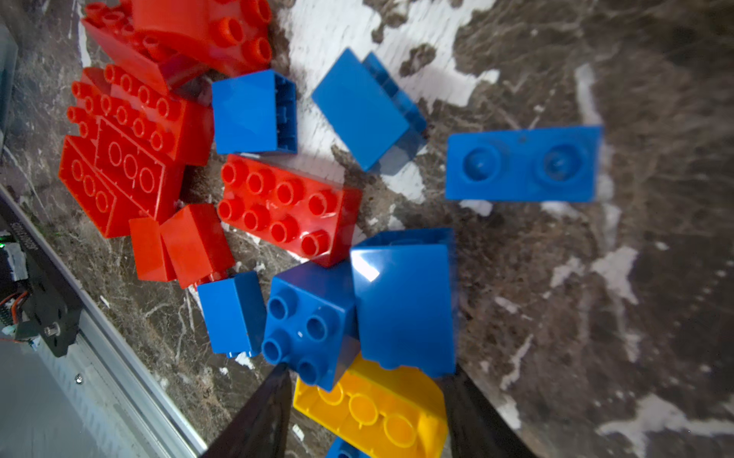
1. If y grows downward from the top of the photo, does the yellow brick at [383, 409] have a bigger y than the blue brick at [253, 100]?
yes
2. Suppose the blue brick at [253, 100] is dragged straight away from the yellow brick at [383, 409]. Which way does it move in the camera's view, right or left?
left
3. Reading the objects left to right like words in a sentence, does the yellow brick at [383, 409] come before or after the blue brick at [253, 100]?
after
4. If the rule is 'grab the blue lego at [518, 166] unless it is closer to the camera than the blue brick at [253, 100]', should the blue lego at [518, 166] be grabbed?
no
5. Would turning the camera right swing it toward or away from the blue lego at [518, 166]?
toward
